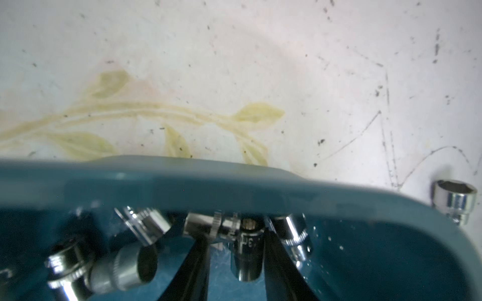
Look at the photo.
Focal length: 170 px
Tell me the sideways offset of the dark chrome socket @ <248, 255> relative to the end effector. Answer: 5 millimeters to the right
